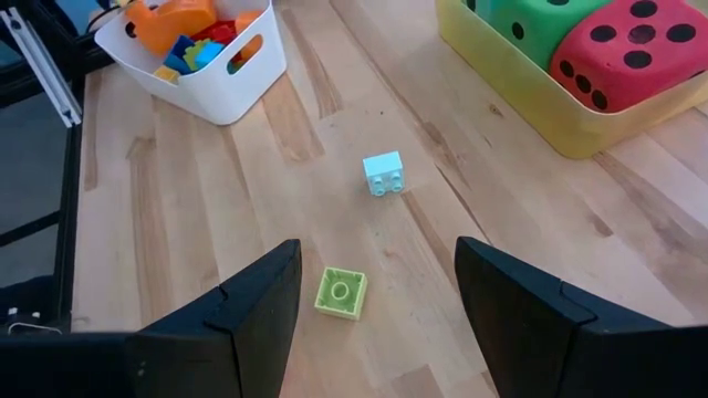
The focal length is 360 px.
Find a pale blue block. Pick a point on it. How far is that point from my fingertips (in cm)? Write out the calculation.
Where the fingertips would meet: pixel (386, 258), depth ≈ 10.9 cm
Pale blue block: pixel (383, 175), depth ≈ 31.0 cm
Forward = object depth − fingertip depth = 31.0 − 10.9 = 20.1 cm
Right of the fingertips ≈ 1.7 cm
Down from the fingertips ≈ -3.7 cm
Straight-line distance = √(forward² + right² + down²) = √(20.1² + 1.7² + (-3.7)²) = 20.5 cm
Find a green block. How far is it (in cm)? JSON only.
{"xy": [340, 293], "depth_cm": 27.4}
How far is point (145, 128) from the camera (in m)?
0.444
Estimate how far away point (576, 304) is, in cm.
6.6
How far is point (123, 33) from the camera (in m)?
0.433
